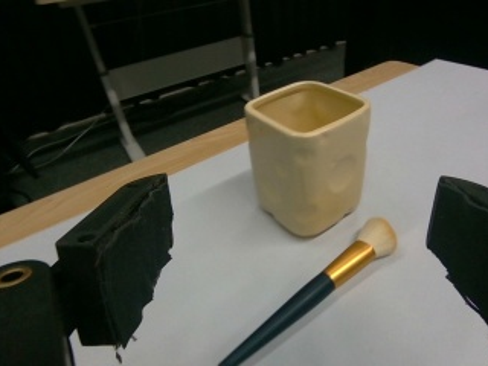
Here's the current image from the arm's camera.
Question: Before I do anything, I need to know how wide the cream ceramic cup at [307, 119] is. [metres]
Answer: 0.099 metres, roughly.

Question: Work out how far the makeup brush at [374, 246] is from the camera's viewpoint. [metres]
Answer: That's 0.268 metres.

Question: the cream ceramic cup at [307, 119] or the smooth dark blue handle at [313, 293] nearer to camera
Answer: It looks like the smooth dark blue handle is nearer.

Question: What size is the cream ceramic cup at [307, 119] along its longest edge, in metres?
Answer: Probably 0.141 metres.

